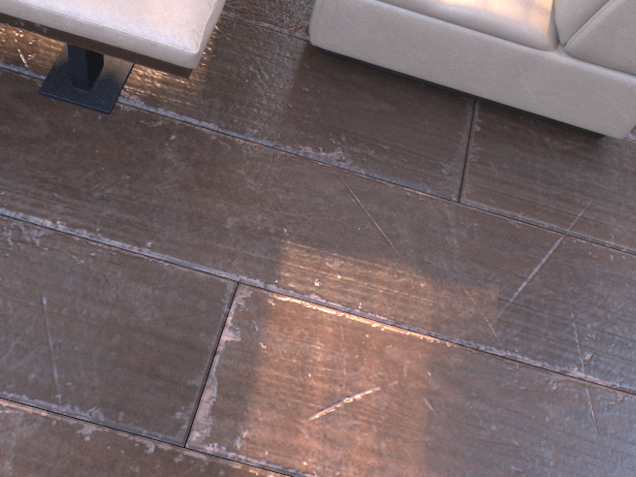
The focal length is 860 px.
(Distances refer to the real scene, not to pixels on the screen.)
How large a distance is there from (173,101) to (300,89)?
0.28m

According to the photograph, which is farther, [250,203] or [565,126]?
[565,126]

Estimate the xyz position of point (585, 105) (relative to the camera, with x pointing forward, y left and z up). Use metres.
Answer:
(1.86, -0.60, 0.30)

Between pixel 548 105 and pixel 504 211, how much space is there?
0.88 ft

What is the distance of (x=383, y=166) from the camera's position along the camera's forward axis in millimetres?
1856

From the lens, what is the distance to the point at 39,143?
68.6 inches

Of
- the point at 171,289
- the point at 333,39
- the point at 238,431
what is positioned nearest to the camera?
the point at 238,431

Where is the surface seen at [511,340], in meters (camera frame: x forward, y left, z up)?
(1.71, -0.38, -0.20)

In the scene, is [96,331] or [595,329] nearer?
[96,331]

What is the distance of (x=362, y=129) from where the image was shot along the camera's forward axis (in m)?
1.89

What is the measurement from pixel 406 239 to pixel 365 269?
117mm

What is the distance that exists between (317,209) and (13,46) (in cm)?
74

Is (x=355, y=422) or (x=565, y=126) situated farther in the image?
(x=565, y=126)

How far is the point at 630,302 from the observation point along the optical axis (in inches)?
70.8

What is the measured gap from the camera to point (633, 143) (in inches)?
79.1

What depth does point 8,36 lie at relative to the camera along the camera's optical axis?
185cm

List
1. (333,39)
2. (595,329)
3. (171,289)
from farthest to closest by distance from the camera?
(333,39)
(595,329)
(171,289)

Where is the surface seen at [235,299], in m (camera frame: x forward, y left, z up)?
(1.66, 0.16, -0.11)

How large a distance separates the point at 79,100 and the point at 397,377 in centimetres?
86

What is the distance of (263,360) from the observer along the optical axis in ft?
5.28

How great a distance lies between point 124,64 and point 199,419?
0.78 meters

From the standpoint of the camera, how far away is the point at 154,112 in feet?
6.01

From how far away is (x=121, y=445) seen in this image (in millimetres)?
1500
